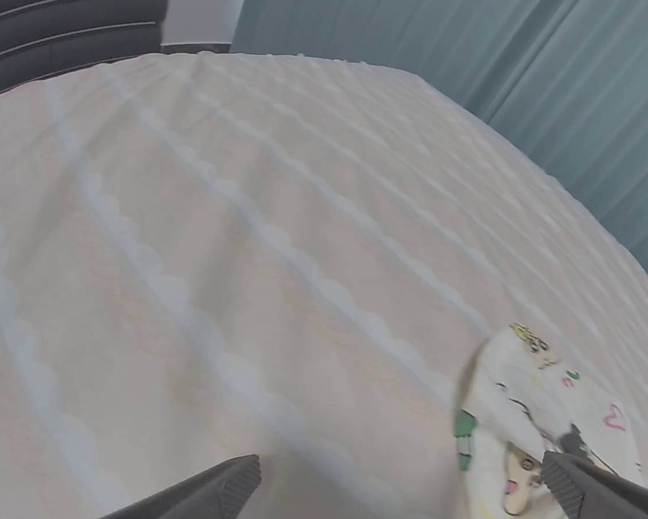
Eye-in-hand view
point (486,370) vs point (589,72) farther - point (589,72)
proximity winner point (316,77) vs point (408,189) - point (408,189)
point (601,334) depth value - 252 millimeters
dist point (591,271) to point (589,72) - 927 millimeters
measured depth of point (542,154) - 954 millimeters
